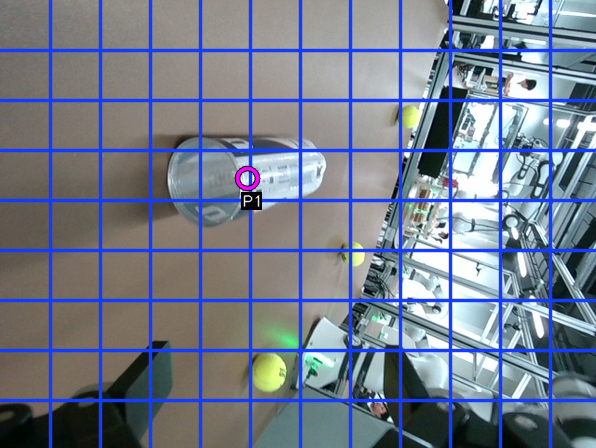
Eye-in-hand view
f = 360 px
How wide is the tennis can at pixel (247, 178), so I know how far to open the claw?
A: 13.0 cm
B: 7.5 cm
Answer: B
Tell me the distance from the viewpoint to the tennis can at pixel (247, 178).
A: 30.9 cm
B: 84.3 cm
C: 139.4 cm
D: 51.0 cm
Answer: A
